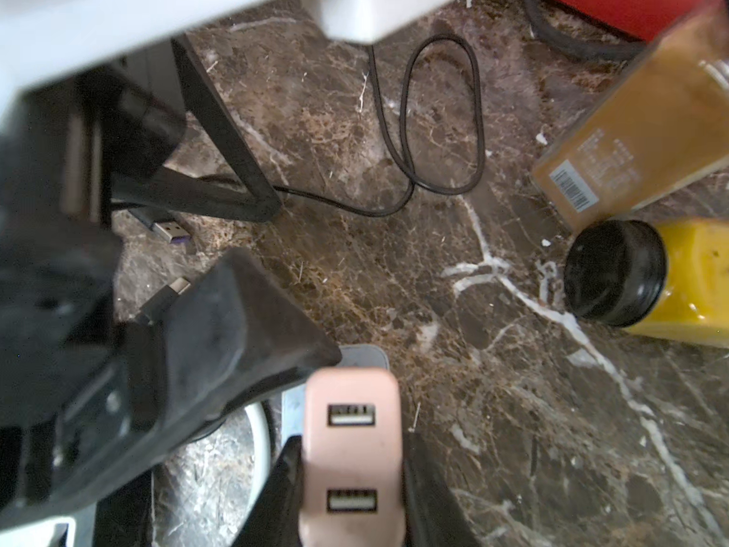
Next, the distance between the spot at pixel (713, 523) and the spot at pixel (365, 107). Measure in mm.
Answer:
249 mm
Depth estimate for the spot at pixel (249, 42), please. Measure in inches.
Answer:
8 in
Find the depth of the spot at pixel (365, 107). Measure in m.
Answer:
0.18 m
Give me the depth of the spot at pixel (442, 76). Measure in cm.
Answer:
19 cm
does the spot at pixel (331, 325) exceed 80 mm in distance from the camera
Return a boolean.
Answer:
true
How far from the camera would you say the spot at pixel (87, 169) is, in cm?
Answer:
5 cm
